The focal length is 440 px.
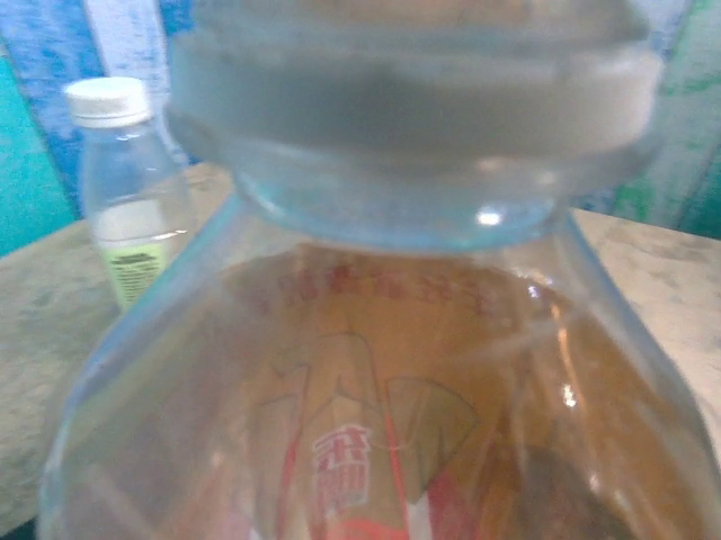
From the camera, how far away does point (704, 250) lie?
0.485 m

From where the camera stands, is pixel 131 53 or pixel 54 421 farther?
pixel 131 53

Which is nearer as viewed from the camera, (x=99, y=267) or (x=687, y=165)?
(x=99, y=267)

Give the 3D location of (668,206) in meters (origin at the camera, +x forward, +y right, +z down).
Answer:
(0.566, 0.398, -0.083)

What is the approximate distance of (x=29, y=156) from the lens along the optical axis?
0.461 m

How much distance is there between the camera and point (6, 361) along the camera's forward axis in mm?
336

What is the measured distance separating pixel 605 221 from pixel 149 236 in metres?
0.506

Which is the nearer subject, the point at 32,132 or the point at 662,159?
the point at 32,132

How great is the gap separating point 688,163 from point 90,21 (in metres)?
0.713

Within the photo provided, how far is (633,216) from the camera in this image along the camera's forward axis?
0.593m

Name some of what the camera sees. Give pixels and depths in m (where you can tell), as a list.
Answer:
- white cap (108, 99): 0.222 m
- pale yellow-green bottle (130, 214): 0.251 m
- pale grey cap (417, 101)

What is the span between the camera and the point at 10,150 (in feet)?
1.454

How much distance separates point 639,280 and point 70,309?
539 millimetres

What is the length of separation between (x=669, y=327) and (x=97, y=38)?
25.87 inches

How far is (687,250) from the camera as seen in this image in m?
0.484

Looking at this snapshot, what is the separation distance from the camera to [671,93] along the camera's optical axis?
500 millimetres

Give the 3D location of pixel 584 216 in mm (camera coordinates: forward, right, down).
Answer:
(541, 274, -67)

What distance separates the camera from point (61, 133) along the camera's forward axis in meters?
0.483
